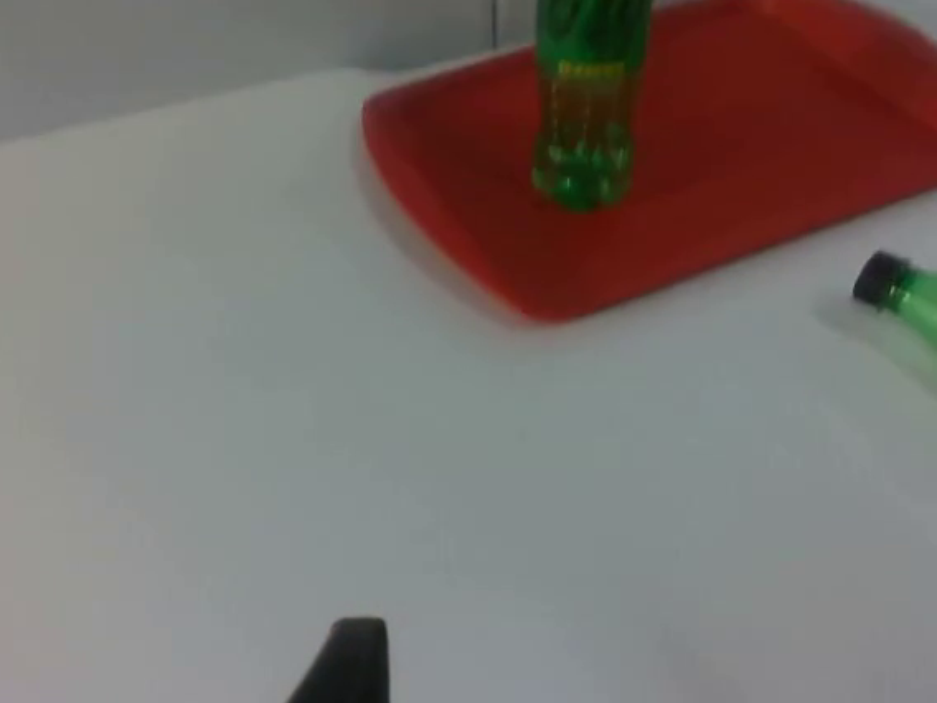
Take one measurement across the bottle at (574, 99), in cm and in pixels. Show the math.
True size ~ 5.2 cm
Edge pixels: (541, 99), (634, 101)
Size in the image = sqrt((634 - 541)**2 + (101 - 99)**2) = 93 px
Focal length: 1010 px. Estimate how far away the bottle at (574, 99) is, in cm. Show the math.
Distance = focal length * true size / size in the image = 1010 * 5.2 / 93 = 56.5 cm
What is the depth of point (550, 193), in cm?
63.0
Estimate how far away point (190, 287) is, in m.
0.606
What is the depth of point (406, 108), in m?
0.707
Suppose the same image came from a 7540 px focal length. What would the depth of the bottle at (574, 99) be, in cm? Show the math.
Distance = focal length * true size / size in the image = 7540 * 5.2 / 93 = 421.6 cm
